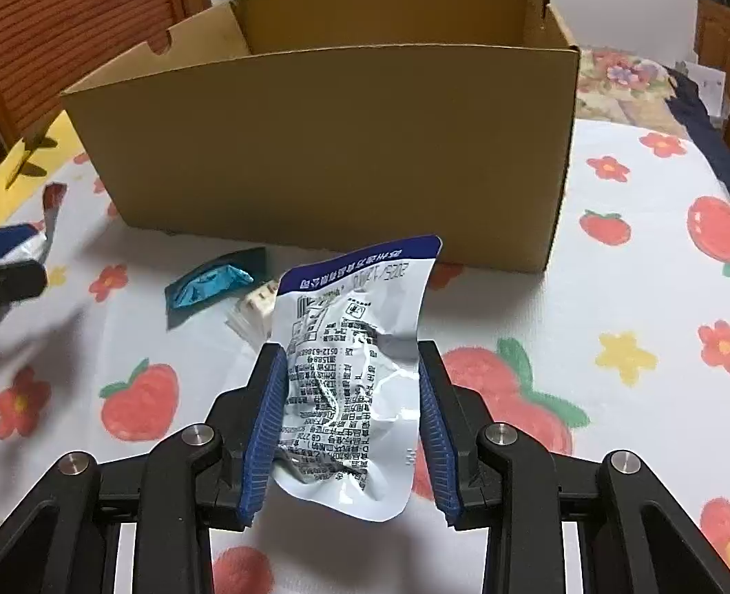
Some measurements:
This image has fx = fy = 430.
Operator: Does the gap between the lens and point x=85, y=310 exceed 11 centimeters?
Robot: yes
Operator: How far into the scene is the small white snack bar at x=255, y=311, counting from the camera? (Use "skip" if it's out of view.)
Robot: around 20.9 centimeters
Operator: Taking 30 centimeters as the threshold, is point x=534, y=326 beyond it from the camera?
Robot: no
